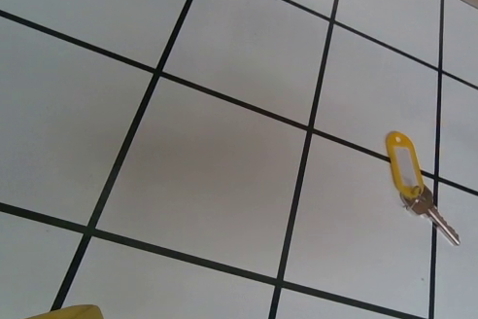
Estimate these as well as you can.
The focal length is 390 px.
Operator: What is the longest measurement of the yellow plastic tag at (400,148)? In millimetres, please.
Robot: Around 50 millimetres.
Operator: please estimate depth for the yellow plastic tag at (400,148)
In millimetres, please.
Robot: Around 271 millimetres.
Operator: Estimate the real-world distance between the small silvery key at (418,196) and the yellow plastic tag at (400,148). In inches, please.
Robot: Around 1.6 inches.
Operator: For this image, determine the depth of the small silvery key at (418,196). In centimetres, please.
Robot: Around 24.7 centimetres.
